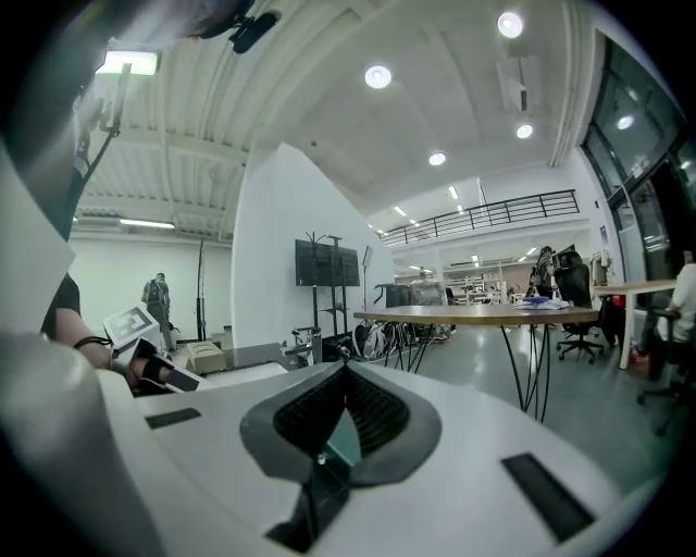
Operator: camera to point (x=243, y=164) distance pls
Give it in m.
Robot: About 1.417 meters.
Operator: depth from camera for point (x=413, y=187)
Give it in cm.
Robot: Somewhere near 573.3 centimeters.
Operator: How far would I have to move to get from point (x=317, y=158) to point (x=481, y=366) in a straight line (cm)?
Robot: 647.0 centimeters
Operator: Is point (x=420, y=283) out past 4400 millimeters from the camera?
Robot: no
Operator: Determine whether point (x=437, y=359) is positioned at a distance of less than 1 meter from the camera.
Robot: no
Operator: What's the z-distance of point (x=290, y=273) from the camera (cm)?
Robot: About 222.9 centimeters.
